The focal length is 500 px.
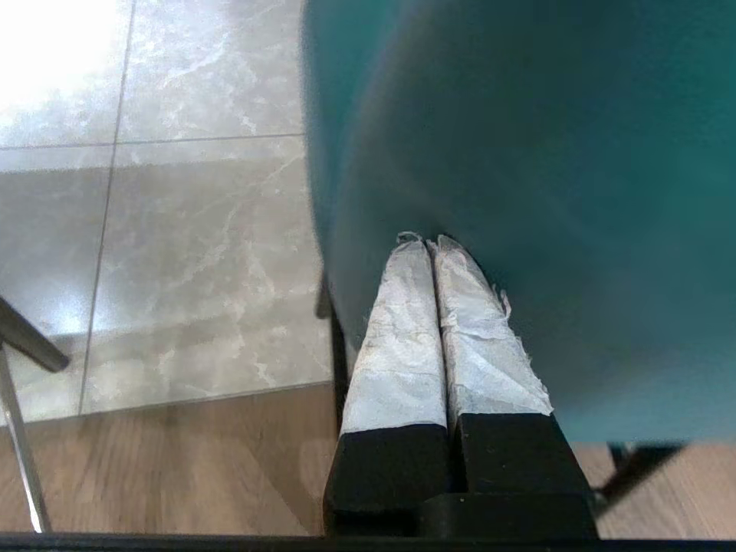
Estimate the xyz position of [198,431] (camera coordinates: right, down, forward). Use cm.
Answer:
(-26.6, 24.4, 78.6)

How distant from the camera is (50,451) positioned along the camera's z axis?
749 millimetres

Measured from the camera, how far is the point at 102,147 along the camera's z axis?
108.9 cm

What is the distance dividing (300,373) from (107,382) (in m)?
0.307

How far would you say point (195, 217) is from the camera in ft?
3.325

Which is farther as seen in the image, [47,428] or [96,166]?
[96,166]

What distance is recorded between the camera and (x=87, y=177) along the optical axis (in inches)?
40.97

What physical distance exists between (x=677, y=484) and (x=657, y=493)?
44 mm

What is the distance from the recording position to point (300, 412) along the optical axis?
81.8 centimetres

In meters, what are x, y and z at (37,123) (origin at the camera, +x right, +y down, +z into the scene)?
(-0.720, -0.331, 1.107)

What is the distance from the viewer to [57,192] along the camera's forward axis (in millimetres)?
1012

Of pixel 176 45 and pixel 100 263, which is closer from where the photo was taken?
pixel 100 263

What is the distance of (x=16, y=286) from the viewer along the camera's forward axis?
35.03 inches

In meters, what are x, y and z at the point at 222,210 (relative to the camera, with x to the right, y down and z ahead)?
(-0.296, -0.133, 1.030)

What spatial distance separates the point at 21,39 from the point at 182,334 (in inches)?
37.27

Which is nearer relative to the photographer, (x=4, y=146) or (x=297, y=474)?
(x=297, y=474)

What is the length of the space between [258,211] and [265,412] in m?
0.424

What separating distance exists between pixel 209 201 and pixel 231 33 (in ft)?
1.974

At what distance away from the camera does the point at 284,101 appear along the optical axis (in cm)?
123.6

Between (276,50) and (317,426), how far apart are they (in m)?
1.016

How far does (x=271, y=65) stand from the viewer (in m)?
1.307
